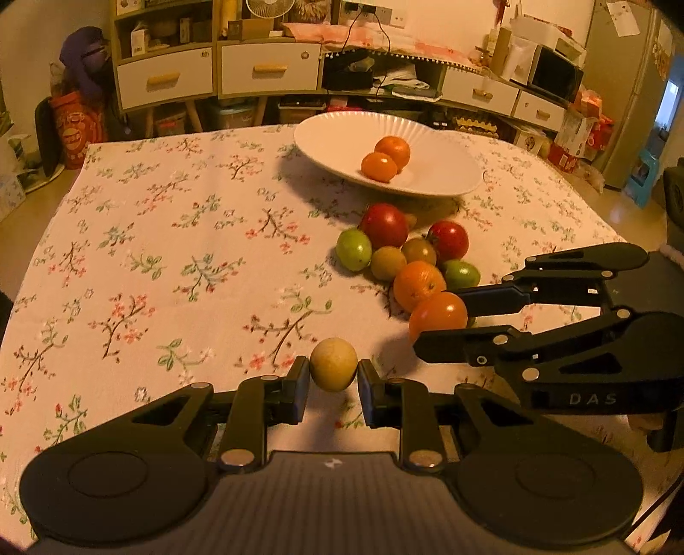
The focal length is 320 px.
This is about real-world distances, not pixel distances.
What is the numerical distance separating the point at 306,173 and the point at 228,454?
310 millimetres

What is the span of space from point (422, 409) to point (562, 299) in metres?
0.127

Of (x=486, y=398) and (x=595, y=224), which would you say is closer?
(x=486, y=398)

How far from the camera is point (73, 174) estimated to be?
35.05 inches

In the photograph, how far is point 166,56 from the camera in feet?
2.462

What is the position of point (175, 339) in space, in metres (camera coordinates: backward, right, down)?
(-0.186, -0.101, 0.030)

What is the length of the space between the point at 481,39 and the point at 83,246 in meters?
1.863

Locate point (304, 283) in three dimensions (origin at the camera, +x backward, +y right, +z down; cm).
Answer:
(-22.9, -2.0, -0.7)

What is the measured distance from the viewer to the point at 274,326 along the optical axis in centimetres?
20.3

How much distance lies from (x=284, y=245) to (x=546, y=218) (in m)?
0.325

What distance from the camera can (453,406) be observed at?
0.301 feet

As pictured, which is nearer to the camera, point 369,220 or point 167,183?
point 369,220

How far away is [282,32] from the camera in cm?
89.7

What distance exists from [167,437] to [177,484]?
0.057 ft

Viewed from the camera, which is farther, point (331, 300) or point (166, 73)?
point (166, 73)

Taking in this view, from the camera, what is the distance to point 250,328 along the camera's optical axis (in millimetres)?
200

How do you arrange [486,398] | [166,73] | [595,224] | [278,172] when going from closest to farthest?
[486,398] → [278,172] → [595,224] → [166,73]

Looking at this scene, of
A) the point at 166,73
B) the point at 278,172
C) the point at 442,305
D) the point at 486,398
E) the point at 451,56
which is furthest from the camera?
the point at 451,56

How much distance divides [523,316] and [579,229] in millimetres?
235

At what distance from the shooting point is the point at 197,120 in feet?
3.331

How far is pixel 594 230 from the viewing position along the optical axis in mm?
341

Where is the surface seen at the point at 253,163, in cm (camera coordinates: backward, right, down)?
(-33.0, -8.9, -14.5)

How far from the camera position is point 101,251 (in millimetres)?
225
